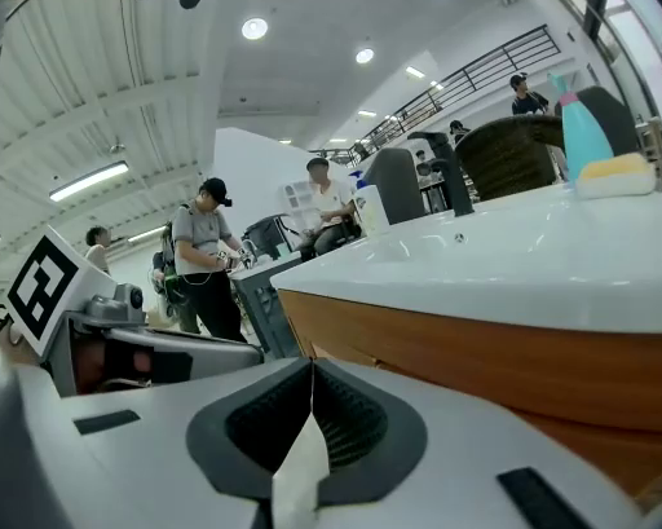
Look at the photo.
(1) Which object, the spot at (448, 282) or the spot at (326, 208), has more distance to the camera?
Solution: The spot at (326, 208)
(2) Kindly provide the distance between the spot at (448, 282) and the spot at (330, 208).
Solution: Approximately 1.75 metres
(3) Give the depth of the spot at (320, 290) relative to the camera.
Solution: Approximately 0.25 metres
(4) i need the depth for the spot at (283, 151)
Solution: Approximately 3.95 metres
